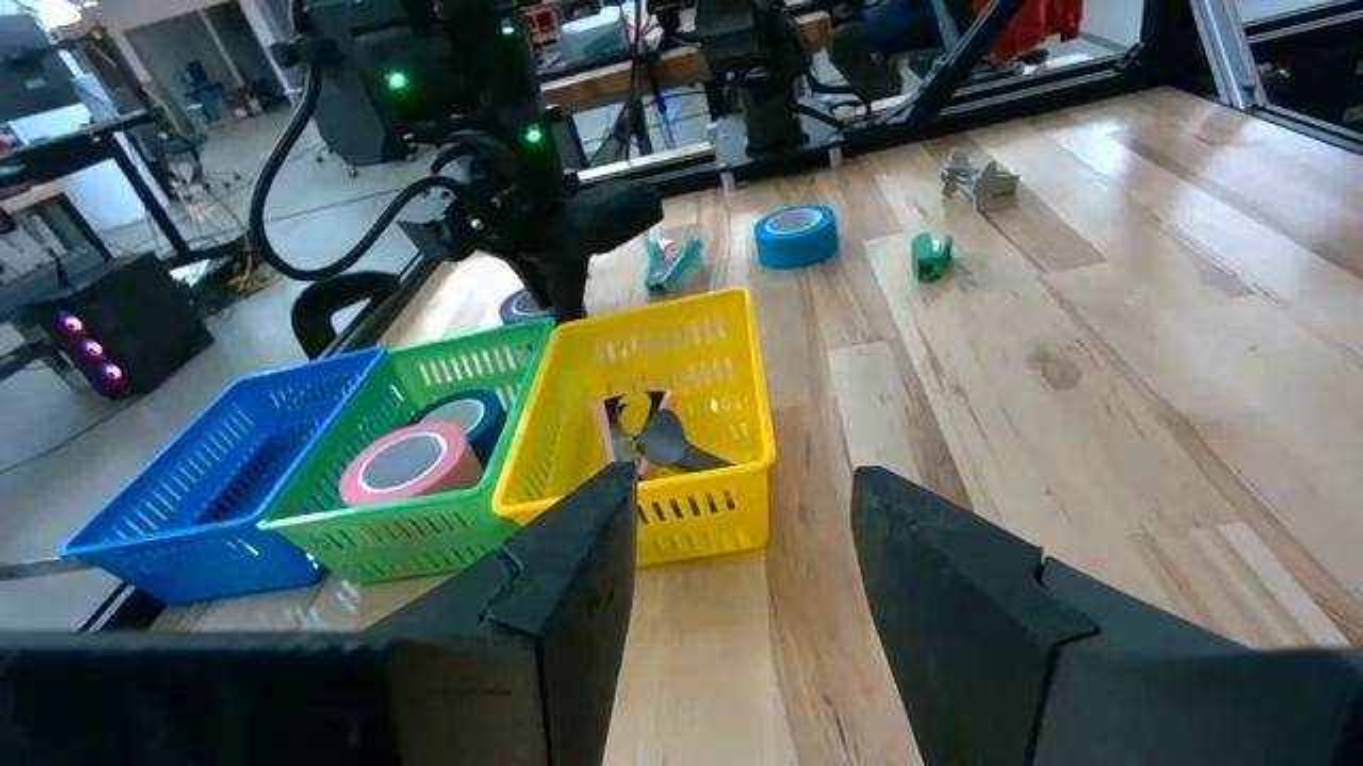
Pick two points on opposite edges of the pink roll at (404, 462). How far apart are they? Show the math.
Real span ~ 6.3 cm
Edge pixels: (343, 474), (471, 449)
Span in pixels = sqrt((471 - 343)**2 + (474 - 449)**2) = 130 px
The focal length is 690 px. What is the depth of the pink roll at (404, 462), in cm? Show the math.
Distance from the camera = focal length * real span / span in pixels = 690 * 6.3 / 130 = 33.4 cm
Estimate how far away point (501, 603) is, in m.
0.06
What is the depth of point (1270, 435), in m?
0.28
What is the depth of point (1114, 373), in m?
0.34
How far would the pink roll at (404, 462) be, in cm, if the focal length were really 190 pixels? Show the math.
Distance from the camera = focal length * real span / span in pixels = 190 * 6.3 / 130 = 9.2 cm
